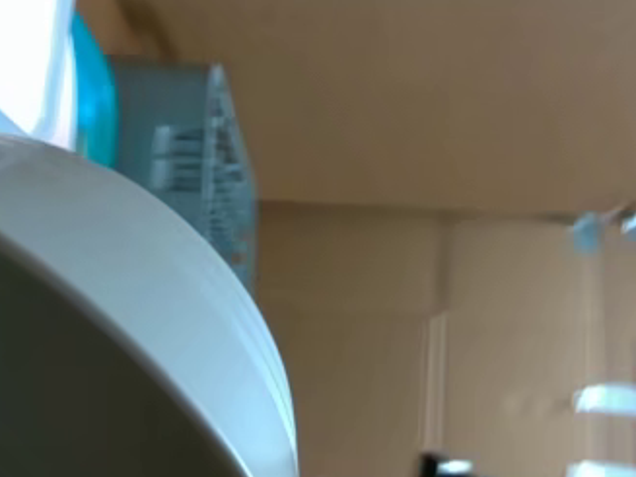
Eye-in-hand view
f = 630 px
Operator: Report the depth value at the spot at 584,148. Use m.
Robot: 0.909
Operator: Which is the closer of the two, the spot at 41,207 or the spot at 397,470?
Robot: spot at 41,207
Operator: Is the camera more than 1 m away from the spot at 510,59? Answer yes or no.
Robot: No.
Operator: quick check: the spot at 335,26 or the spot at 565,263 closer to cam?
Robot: spot at 335,26
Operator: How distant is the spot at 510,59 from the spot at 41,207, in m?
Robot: 0.702
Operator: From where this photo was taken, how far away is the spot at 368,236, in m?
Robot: 1.212
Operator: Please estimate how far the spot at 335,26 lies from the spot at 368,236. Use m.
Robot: 0.591
